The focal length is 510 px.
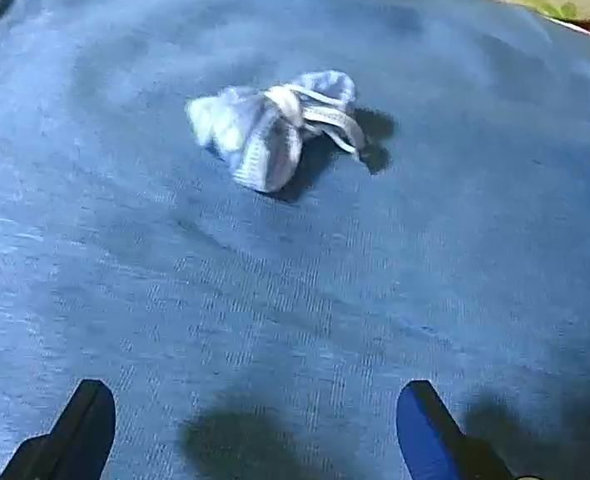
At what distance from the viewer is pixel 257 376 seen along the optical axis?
0.16 metres

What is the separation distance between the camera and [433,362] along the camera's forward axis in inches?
6.74

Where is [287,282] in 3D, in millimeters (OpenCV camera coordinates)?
(-3, 16, 187)

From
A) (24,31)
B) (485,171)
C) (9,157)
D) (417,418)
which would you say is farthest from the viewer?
(24,31)

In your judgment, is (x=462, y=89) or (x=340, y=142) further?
(x=462, y=89)

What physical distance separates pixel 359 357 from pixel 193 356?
56 millimetres

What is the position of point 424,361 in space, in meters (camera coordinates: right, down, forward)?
(0.046, 0.042, 0.171)

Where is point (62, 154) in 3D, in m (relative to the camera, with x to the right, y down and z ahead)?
(-0.105, -0.040, 0.214)

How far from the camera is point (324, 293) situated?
18.6cm

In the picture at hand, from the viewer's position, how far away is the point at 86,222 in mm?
188

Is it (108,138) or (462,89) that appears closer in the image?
(108,138)

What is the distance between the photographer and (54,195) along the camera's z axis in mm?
196

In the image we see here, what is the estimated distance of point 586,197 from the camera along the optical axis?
0.821 ft

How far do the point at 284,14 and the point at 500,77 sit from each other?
16.7 cm

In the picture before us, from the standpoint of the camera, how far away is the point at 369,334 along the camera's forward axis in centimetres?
17.6

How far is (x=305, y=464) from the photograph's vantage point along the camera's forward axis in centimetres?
13.9

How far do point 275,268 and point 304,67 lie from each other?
0.16 m

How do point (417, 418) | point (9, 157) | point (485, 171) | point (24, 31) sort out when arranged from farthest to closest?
point (24, 31) → point (485, 171) → point (9, 157) → point (417, 418)

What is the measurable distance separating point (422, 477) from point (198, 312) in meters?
0.10

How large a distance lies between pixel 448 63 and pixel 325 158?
16.2 centimetres

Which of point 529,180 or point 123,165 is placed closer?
point 123,165

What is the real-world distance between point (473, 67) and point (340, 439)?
289 millimetres

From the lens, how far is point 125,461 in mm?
129
